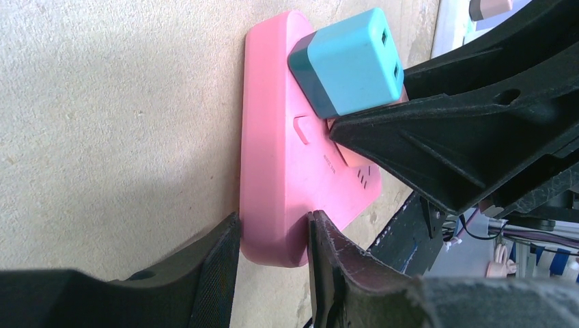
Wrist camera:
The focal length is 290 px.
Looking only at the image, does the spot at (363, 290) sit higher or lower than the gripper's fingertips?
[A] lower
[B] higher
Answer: A
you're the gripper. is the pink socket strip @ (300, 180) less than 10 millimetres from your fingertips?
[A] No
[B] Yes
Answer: A
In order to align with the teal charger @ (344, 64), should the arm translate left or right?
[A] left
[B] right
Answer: B
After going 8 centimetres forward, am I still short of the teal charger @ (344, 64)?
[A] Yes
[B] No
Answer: B
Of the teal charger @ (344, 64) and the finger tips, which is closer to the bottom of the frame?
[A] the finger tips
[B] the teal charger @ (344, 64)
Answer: A
